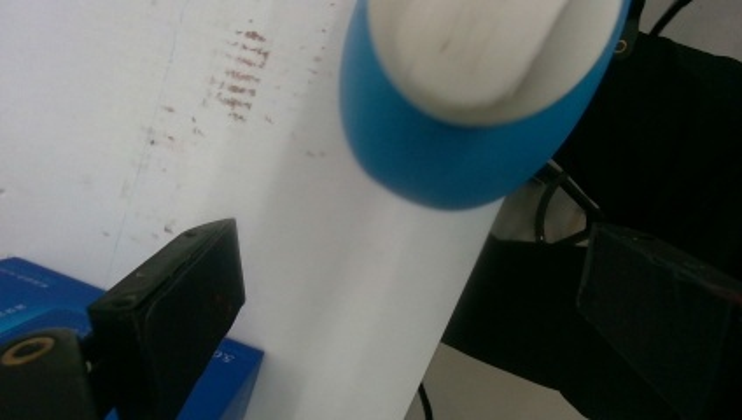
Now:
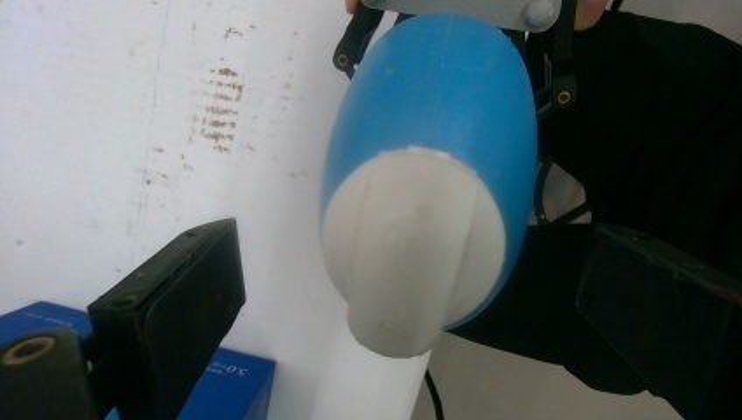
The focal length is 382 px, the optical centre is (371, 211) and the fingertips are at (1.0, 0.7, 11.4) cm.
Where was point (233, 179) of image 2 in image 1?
[245, 150]
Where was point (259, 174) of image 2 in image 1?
[274, 148]
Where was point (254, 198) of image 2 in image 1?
[265, 174]
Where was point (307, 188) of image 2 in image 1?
[324, 169]
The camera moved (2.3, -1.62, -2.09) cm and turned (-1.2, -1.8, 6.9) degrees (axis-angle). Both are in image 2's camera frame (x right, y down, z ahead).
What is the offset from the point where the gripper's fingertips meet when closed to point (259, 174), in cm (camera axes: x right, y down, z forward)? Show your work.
Same point in image 1: (274, 148)
Lens distortion: small
Corrected for the turn = (274, 148) rotated by (1.2, 1.8, -6.9) degrees = (279, 152)
Parallax in y = 152 - 174 = -22 px
Pixels from centre = 152 - 211 = -59 px
Depth = (focal length * move down - pixels from centre * move ahead) / parallax = (382 * (-1.62) - (-59) * (-2.09)) / (-22) = (-618.84 - 123.31) / (-22) = -742.15 / (-22) = 33.7 cm
Right of the camera = (x - centre x) * depth / focal length = (259 - 371) * 33.7 / 382 = -9.9 cm
Down from the camera = (y - centre y) * depth / focal length = (174 - 211) * 33.7 / 382 = -3.3 cm
Offset = (right, down, depth) - fingertips = (-9.9, -3.3, 33.7) - (1.0, 0.7, 11.4) = (-10.9, -4.0, 22.3) cm
Would closing now pinch that exact spot? no
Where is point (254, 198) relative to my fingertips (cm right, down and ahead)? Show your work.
Same point in image 1: (265, 174)
Lens distortion: small
Corrected for the turn = (265, 174) rotated by (1.2, 1.8, -6.9) degrees = (273, 178)
Parallax in y = 178 - 198 = -20 px
Pixels from centre = 178 - 211 = -33 px
Depth = (focal length * move down - pixels from centre * move ahead) / parallax = (382 * (-1.62) - (-33) * (-2.09)) / (-20) = (-618.84 - 68.97) / (-20) = -687.81 / (-20) = 34.4 cm
Right of the camera = (x - centre x) * depth / focal length = (254 - 371) * 34.4 / 382 = -10.5 cm
Down from the camera = (y - centre y) * depth / focal length = (198 - 211) * 34.4 / 382 = -1.2 cm
Offset = (right, down, depth) - fingertips = (-10.5, -1.2, 34.4) - (1.0, 0.7, 11.4) = (-11.5, -1.9, 23.0) cm
Would closing now pinch that exact spot? no
